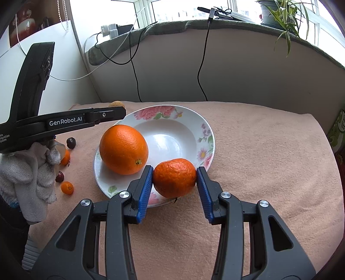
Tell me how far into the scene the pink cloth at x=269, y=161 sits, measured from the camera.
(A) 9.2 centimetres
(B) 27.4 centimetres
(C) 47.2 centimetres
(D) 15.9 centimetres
(D) 15.9 centimetres
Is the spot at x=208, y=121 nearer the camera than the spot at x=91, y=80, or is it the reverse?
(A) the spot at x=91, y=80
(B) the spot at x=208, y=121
(B) the spot at x=208, y=121
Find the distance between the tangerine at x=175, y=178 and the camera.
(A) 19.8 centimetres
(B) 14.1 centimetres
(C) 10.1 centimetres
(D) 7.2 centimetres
(C) 10.1 centimetres
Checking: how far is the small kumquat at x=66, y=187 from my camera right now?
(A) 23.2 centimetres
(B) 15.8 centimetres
(B) 15.8 centimetres
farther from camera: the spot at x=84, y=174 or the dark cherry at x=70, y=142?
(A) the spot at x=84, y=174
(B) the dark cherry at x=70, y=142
(B) the dark cherry at x=70, y=142
